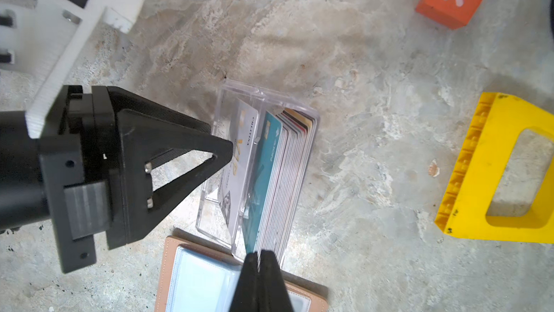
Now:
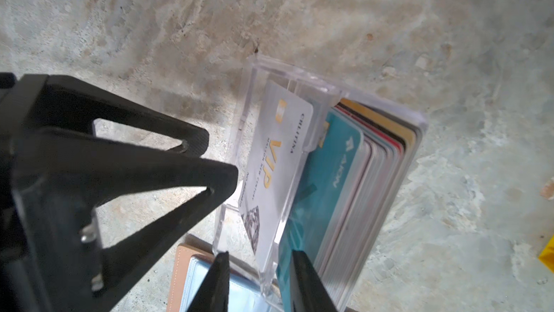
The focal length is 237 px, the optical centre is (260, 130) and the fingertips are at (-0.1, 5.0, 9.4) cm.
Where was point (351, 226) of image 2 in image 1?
[281, 185]
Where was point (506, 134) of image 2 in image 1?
[399, 131]
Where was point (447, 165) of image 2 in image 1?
[364, 156]
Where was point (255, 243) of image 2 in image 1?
[228, 218]
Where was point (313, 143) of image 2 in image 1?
[259, 135]
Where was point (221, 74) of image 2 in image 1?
[199, 95]
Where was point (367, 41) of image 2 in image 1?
[301, 69]
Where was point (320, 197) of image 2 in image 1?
[265, 171]
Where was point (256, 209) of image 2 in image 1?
[229, 193]
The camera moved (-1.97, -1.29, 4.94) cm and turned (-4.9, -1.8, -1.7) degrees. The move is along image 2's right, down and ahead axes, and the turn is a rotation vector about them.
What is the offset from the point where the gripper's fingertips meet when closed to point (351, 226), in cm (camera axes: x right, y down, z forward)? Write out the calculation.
Same point in image 1: (281, 185)
Lens distortion: small
Without the rotation = (281, 185) rotated by (4.9, 1.8, 1.7) degrees = (287, 165)
Disparity in x = 287 - 351 = -64 px
Pixels from centre = 287 - 260 = 27 px
Depth = (focal length * move right - pixels from centre * move ahead) / disparity = (237 * (-1.97) - 27 * 4.94) / (-64) = (-466.89 - 133.38) / (-64) = -600.27 / (-64) = 9.4 cm
Right of the camera: about 3.6 cm
Down from the camera: about 3.5 cm
Offset = (right, down, depth) - fingertips = (3.6, 3.5, 9.4) - (-0.1, 5.0, 9.4) = (3.7, -1.5, 0.0) cm
Between the fingers? maybe
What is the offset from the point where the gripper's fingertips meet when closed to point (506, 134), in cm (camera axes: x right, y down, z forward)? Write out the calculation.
Same point in image 1: (399, 131)
Lens distortion: small
Without the rotation = (399, 131) rotated by (4.9, 1.8, 1.7) degrees = (410, 115)
Disparity in x = 410 - 506 = -96 px
Pixels from centre = 410 - 260 = 150 px
Depth = (focal length * move right - pixels from centre * move ahead) / disparity = (237 * (-1.97) - 150 * 4.94) / (-96) = (-466.89 - 741) / (-96) = -1207.89 / (-96) = 12.6 cm
Right of the camera = (x - centre x) * depth / focal length = (506 - 260) * 12.6 / 237 = 13.1 cm
Down from the camera = (y - centre y) * depth / focal length = (134 - 130) * 12.6 / 237 = 0.2 cm
Offset = (right, down, depth) - fingertips = (13.1, 0.2, 12.6) - (-0.1, 5.0, 9.4) = (13.2, -4.8, 3.2) cm
Between the fingers? no
